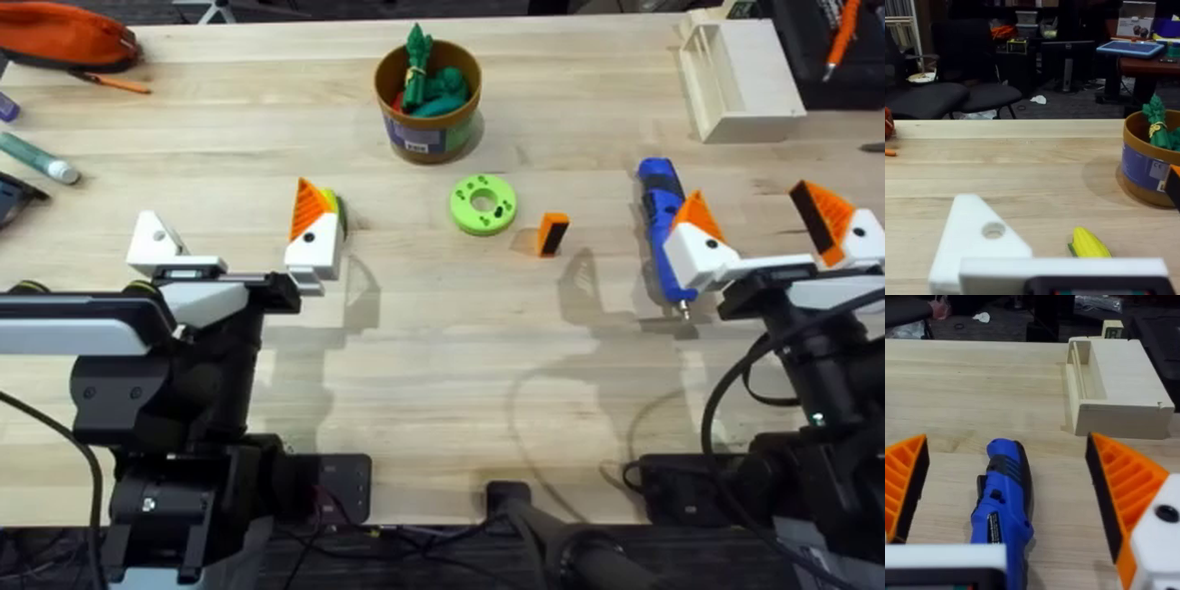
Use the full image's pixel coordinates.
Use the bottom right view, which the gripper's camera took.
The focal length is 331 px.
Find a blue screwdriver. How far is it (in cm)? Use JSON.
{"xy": [1001, 500], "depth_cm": 30.4}
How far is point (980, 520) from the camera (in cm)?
28.7
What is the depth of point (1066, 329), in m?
2.750
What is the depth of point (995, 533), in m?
0.271
